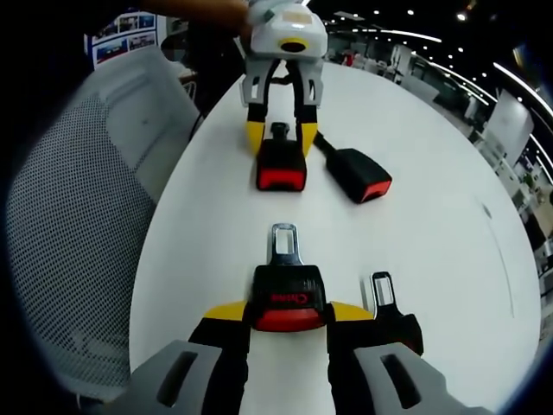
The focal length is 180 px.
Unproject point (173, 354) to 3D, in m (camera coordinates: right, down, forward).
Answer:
(-0.043, 0.054, 0.046)

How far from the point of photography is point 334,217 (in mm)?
186

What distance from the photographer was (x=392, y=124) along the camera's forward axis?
36.9cm

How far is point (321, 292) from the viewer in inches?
4.33

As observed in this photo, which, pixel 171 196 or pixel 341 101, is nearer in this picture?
pixel 171 196

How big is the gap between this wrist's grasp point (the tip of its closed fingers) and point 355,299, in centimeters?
6.0

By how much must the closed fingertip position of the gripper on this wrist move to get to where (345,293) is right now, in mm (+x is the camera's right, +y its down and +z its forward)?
(49, 5, 15)

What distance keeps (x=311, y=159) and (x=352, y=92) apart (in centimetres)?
49.0

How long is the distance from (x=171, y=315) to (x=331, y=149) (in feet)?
0.877

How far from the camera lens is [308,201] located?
19.6 centimetres

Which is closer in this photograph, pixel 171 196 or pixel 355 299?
pixel 355 299

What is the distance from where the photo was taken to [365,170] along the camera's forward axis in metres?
0.187

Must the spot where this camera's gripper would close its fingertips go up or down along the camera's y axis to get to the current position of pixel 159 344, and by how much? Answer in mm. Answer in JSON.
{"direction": "down", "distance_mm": 47}

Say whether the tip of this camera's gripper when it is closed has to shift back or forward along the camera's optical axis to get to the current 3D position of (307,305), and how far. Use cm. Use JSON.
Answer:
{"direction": "back", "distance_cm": 2.3}

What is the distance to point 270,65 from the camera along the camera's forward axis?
0.163 metres

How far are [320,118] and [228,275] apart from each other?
0.323 metres

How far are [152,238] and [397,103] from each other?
0.867m

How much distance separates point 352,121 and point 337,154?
0.200 m

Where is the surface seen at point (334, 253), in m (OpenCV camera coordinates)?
(0.048, 0.035, 0.162)

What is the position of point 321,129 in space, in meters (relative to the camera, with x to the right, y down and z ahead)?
(0.069, -0.153, 0.297)

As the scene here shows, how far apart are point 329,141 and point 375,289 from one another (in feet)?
0.752

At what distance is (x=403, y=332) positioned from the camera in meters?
0.093

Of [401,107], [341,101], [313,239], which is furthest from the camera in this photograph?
[401,107]

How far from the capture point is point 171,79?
0.211 m

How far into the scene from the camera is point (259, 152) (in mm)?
201

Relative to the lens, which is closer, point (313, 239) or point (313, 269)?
point (313, 269)

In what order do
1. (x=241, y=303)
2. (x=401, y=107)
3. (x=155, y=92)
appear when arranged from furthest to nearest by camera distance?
(x=401, y=107)
(x=155, y=92)
(x=241, y=303)
